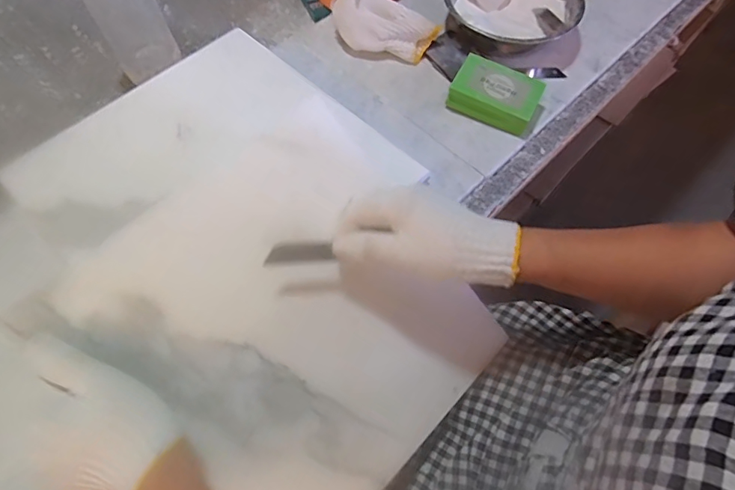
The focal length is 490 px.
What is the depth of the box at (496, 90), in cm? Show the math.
Endpoints: (453, 78), (537, 111)
Real size ≈ 10.1 cm
Size in the image = sqrt((537 - 453)^2 + (111 - 78)^2) = 90 px
Distance from the camera = focal length * real size / size in the image = 490 * 10.1 / 90 = 55.0 cm
